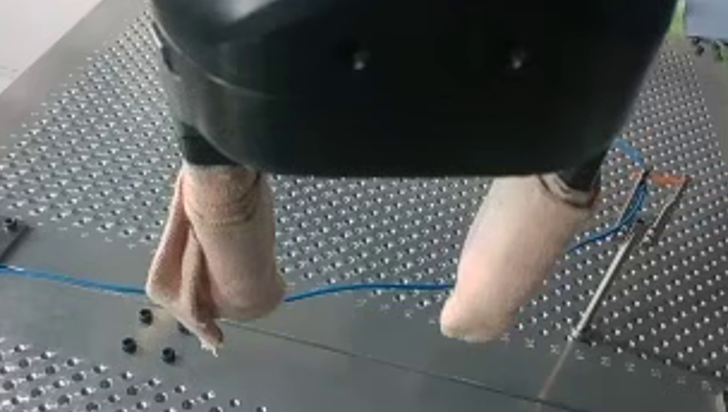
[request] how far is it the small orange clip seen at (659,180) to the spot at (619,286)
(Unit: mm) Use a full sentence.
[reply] The distance from the small orange clip seen at (659,180) to the spot at (619,286) is 172 millimeters.
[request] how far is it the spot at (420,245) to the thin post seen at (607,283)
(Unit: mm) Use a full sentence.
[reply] The distance from the spot at (420,245) to the thin post seen at (607,283) is 166 millimeters.
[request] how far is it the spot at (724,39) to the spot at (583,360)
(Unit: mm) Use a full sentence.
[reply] The distance from the spot at (724,39) to the spot at (583,360) is 705 millimeters.
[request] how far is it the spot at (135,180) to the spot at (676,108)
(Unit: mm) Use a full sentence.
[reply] The distance from the spot at (135,180) to the spot at (676,108) is 650 millimeters.
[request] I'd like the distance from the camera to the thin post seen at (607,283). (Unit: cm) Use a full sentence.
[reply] The thin post seen at (607,283) sits 56.5 centimeters from the camera.
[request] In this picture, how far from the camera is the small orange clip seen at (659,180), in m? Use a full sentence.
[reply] Seen from the camera, the small orange clip seen at (659,180) lies at a depth of 0.511 meters.
